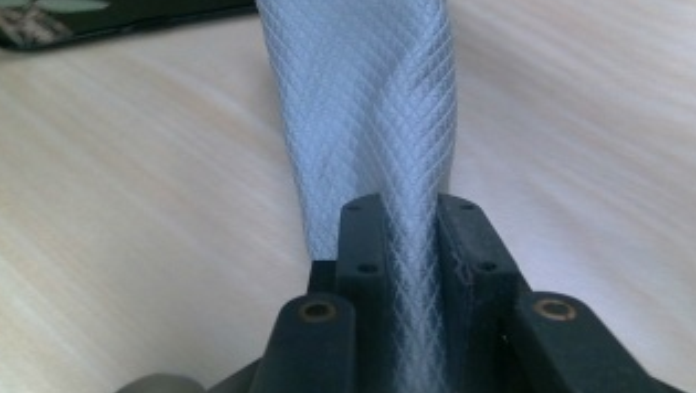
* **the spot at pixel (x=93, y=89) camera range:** 16.7 cm
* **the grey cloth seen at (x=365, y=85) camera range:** 11.0 cm
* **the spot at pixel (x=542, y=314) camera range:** 6.7 cm
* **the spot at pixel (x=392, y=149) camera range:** 10.1 cm
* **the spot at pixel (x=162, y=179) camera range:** 15.4 cm
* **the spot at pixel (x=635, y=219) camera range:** 13.6 cm
